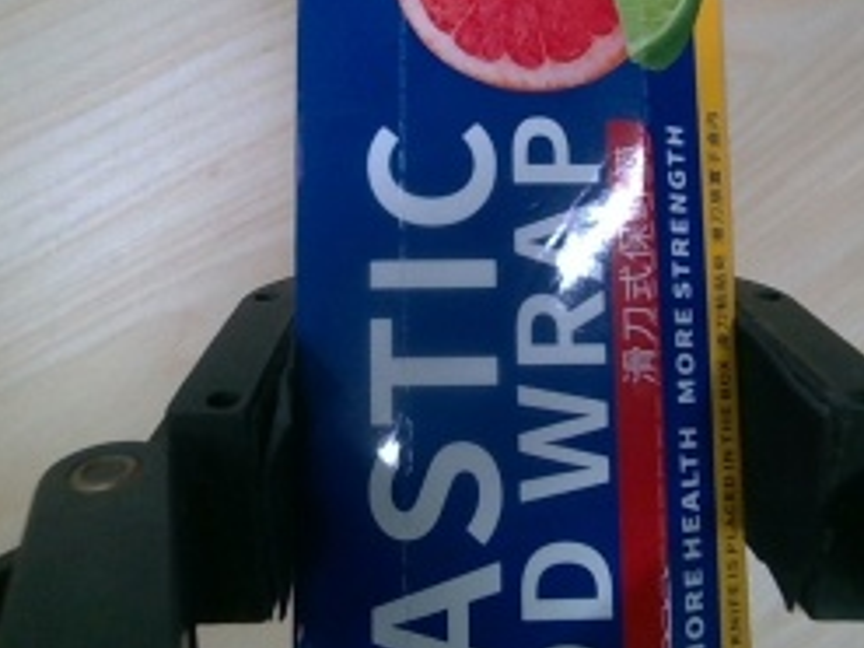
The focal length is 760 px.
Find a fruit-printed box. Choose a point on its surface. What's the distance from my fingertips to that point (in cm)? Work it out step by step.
Where the fingertips would meet: at (502, 334), depth ≈ 11.4 cm
Fruit-printed box: at (522, 565), depth ≈ 8.4 cm
Forward = object depth − fingertip depth = 8.4 − 11.4 = -3.0 cm
Right of the fingertips ≈ 0.0 cm
Down from the fingertips ≈ 2.4 cm
Distance = √(forward² + right² + down²) = √((-3.0)² + 0.0² + 2.4²) = 3.8 cm
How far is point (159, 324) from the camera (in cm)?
20.6
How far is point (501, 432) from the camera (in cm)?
8.6
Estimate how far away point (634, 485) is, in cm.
8.5
